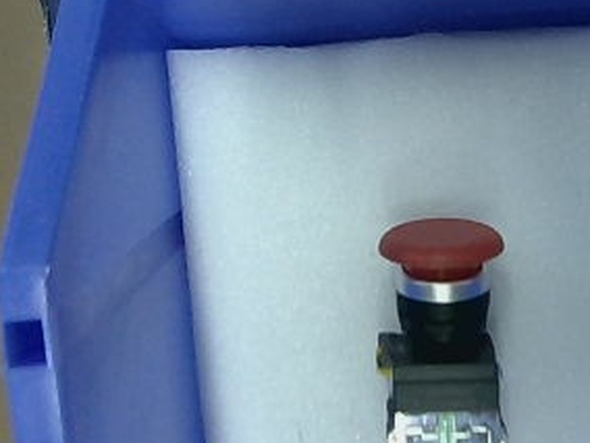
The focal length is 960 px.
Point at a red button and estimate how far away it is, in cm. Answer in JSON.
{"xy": [433, 248], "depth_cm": 28.5}
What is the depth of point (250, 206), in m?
0.312
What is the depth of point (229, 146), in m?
0.309
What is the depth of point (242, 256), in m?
0.314
